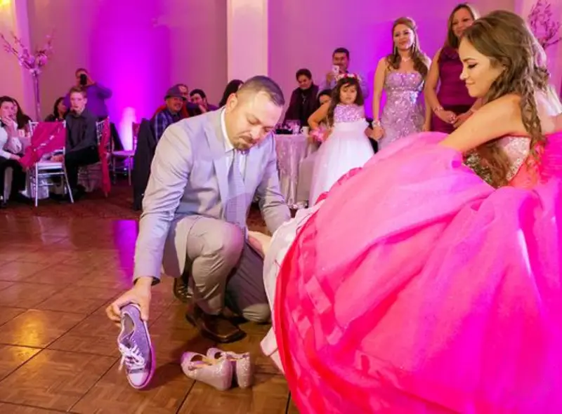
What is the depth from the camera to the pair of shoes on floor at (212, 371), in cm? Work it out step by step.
Edge pixels: (180, 363), (252, 374)
Physical span across the line of sight ~ 23.4 cm
Span in pixels = sqrt((252 - 180)**2 + (374 - 363)**2) = 73 px
Focal length ~ 530 px
Distance from the camera = focal length * physical span / span in pixels = 530 * 23.4 / 73 = 169.9 cm
